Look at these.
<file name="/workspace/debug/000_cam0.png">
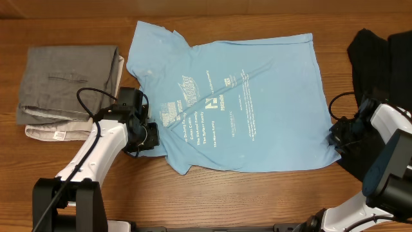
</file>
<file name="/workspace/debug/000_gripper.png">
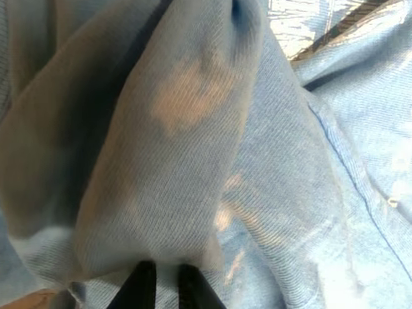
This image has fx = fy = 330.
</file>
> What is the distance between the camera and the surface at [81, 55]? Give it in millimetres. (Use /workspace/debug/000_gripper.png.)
90 mm
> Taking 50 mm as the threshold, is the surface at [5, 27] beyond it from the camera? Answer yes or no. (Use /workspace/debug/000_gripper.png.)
yes
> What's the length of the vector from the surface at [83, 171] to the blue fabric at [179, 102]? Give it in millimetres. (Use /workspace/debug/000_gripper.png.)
39 mm
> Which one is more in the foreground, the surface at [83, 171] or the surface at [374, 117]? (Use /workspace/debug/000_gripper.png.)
the surface at [83, 171]
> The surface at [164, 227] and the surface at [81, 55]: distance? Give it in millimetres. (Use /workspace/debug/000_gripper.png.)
54 mm
